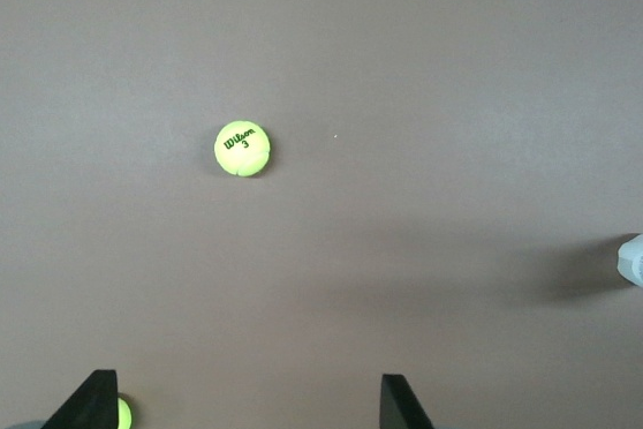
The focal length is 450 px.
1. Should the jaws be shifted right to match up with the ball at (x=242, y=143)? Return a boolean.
false
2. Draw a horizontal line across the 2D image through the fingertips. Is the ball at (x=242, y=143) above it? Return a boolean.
True.
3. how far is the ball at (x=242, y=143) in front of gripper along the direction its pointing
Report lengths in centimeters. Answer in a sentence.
The approach-axis offset between the TCP and the ball at (x=242, y=143) is 38.4 centimeters.
